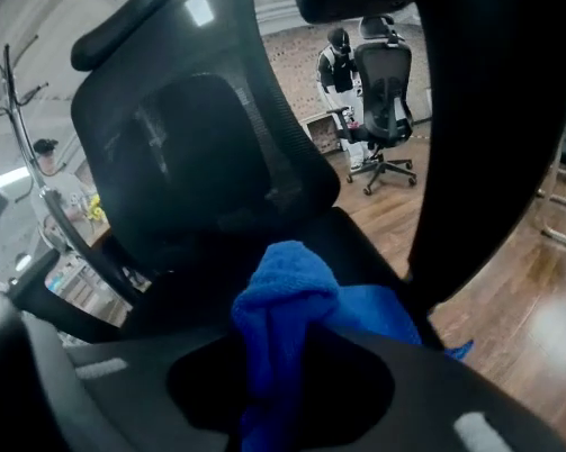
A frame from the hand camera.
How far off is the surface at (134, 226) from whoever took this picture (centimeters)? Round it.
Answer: 29 centimeters.
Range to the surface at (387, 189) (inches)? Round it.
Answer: 47 inches.
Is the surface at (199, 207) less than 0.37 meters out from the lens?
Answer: Yes.
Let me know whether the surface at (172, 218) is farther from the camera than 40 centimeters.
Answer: No.
